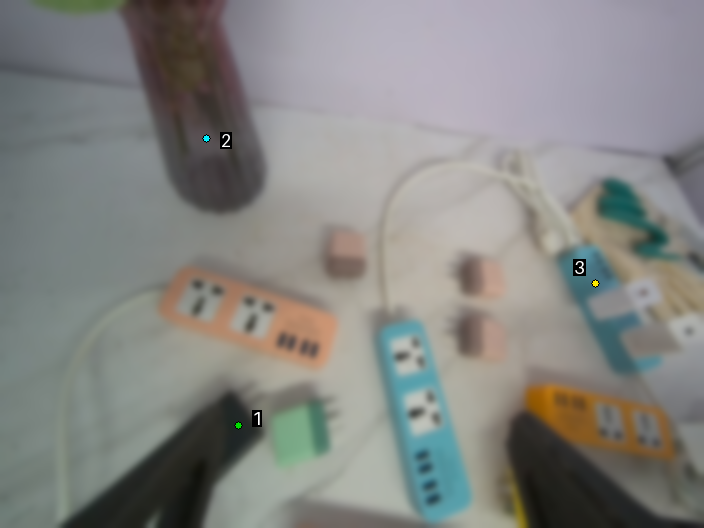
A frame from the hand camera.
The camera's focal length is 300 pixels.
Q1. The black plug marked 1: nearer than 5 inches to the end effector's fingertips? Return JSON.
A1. {"value": false}

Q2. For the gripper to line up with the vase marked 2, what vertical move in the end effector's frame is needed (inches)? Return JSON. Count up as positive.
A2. {"up_in": 2.3}

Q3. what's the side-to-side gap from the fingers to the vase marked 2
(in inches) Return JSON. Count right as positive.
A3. {"right_in": -5.8}

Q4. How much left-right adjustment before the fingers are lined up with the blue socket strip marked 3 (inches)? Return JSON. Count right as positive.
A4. {"right_in": 11.9}

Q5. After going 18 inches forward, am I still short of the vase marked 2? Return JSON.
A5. {"value": false}

